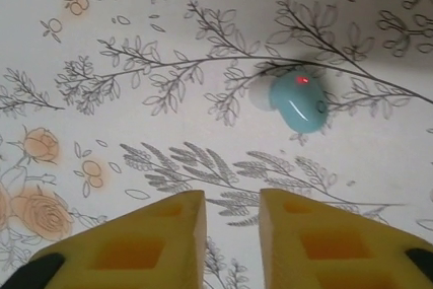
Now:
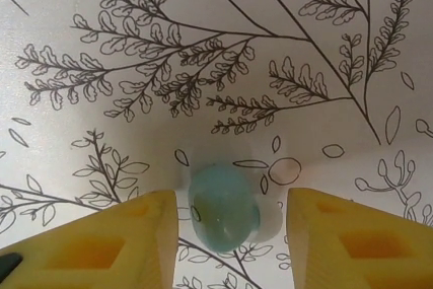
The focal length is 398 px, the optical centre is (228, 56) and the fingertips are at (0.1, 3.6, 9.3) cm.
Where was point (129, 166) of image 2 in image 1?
[224, 17]
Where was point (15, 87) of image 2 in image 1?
out of view
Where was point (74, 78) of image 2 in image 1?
out of view
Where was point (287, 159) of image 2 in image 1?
out of view
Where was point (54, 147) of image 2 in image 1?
[177, 25]
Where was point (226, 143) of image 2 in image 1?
out of view
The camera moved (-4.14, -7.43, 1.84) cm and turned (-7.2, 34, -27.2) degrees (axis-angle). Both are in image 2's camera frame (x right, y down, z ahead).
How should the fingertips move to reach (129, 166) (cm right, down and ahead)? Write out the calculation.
Same point in image 1: (224, 17)
Lens distortion: small
Corrected for the turn = (224, 17) rotated by (7.2, -34, 27.2) degrees = (0, -108)
Parallax in y = -108 - 166 = -274 px
Pixels from centre = -108 - 56 = -164 px
Depth = (focal length * move down - pixels from centre * move ahead) / parallax = (398 * (-7.43) - (-164) * 1.84) / (-274) = (-2957.14 - (-301.76)) / (-274) = -2655.38 / (-274) = 9.7 cm
Right of the camera = (x - centre x) * depth / focal length = (129 - 228) * 9.7 / 398 = -2.4 cm
Down from the camera = (y - centre y) * depth / focal length = (166 - 56) * 9.7 / 398 = 2.7 cm
From the fingertips = (right, down, depth) - fingertips = (-2.4, 2.7, 9.7) - (0.1, 3.6, 9.3) = (-2.5, -0.9, 0.4) cm
If I closed now, would that point be between the fingertips? maybe
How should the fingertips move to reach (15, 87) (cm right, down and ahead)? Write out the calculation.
Same point in image 1: out of view, so can't triangulate
Estimated depth: about 8.4 cm
Right of the camera = (x - centre x) * depth / focal length = (15 - 228) * 8.4 / 398 = -4.5 cm
Down from the camera = (y - centre y) * depth / focal length = (87 - 56) * 8.4 / 398 = 0.7 cm
From the fingertips = (right, down, depth) - fingertips = (-4.5, 0.7, 8.4) - (0.1, 3.6, 9.3) = (-4.6, -2.9, -0.9) cm
If I closed now, would that point be between the fingertips? no
